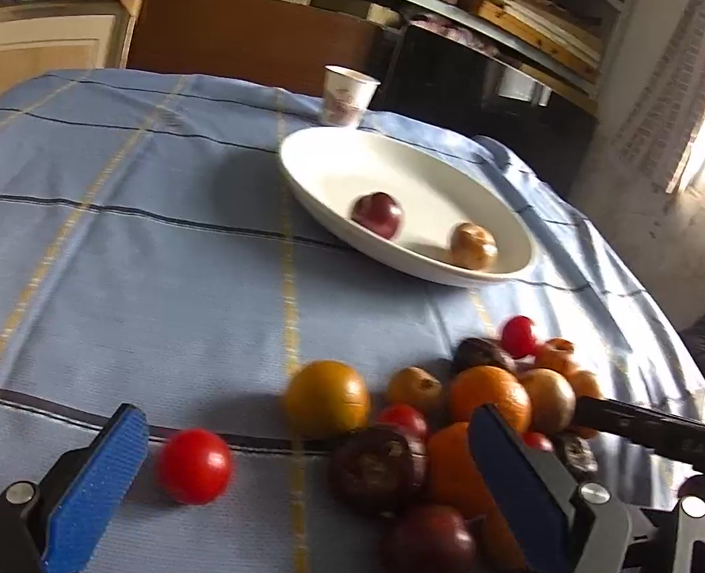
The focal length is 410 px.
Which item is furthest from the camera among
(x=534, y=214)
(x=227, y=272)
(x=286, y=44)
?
(x=286, y=44)

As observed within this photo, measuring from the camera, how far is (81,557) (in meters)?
0.06

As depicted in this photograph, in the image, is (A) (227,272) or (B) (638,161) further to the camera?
(B) (638,161)

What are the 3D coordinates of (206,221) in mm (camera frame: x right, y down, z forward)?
(-106, -48, 282)

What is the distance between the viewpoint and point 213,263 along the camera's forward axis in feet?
0.82

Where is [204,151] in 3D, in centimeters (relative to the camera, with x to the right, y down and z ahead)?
(-14.4, -13.5, 36.8)

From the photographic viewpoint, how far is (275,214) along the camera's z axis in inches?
12.48

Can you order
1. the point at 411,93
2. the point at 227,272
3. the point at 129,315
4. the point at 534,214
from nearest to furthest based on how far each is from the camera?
the point at 129,315, the point at 227,272, the point at 534,214, the point at 411,93

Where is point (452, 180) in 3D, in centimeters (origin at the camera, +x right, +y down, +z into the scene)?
(12.0, -12.5, 46.3)

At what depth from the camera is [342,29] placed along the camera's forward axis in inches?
45.47

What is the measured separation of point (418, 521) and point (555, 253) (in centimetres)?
41.8

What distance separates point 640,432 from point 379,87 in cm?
134.2

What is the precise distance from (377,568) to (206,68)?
1.36m

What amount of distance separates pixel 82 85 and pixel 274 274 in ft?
1.51

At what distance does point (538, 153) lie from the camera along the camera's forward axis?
1491 millimetres

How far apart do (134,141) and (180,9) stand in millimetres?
1024

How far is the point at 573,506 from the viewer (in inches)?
2.65

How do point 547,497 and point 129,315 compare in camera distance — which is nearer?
point 547,497

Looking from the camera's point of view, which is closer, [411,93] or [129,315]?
[129,315]

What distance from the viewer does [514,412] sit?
188 millimetres

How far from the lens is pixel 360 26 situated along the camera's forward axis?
1159mm

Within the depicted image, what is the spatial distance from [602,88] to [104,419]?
2065mm

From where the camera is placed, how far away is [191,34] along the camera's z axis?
3.412 ft
